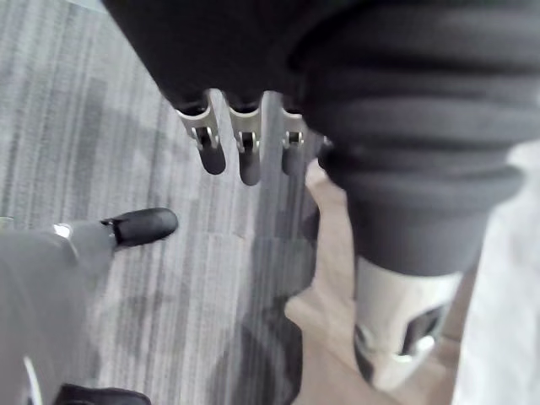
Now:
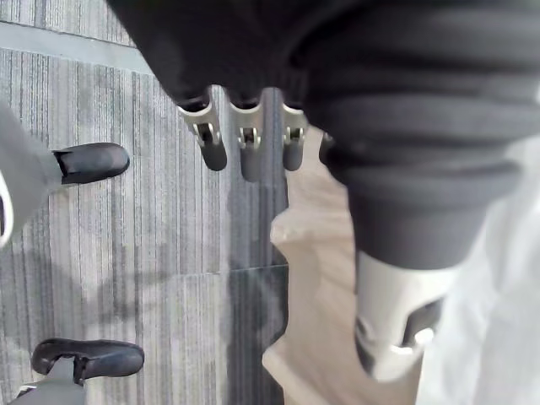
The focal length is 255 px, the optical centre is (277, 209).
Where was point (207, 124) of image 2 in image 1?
on the gripper
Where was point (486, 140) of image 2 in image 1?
on the gripper
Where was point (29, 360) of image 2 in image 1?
out of view
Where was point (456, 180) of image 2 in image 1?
on the gripper
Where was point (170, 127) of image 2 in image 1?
hidden
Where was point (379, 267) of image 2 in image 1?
on the gripper
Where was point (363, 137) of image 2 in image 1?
on the gripper
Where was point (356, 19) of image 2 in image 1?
on the gripper
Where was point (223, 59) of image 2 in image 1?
on the gripper
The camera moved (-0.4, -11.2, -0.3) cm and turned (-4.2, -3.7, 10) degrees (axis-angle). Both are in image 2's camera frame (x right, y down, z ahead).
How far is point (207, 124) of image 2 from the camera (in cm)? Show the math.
Same point in image 1: it moves with the camera, so can't triangulate
Estimated depth: about 13.9 cm
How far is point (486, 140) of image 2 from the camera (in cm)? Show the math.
Same point in image 1: it moves with the camera, so can't triangulate
Estimated depth: about 4.8 cm
